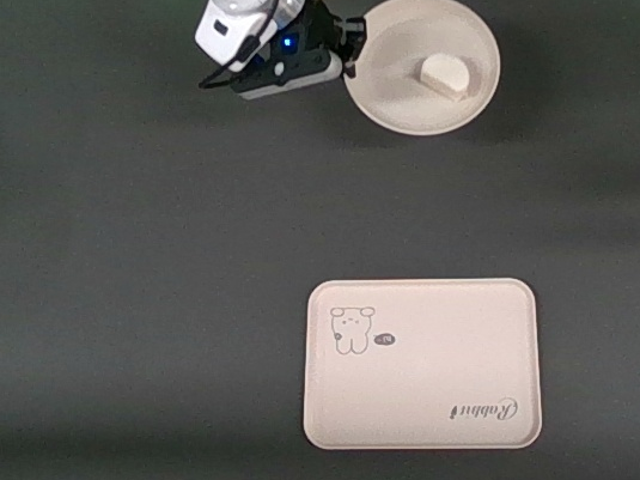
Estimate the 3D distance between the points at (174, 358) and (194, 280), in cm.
10.8
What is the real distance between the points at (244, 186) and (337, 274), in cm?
19.1
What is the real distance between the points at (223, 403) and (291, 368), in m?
0.10
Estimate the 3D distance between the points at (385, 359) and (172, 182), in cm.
40.4
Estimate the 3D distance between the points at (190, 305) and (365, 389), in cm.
26.7
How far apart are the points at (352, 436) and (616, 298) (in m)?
0.39
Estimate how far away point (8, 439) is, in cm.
101.5
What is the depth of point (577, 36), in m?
1.19
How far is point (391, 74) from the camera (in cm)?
99.7
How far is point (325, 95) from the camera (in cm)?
116.5
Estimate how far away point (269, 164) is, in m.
1.14
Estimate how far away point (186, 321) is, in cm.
106.2
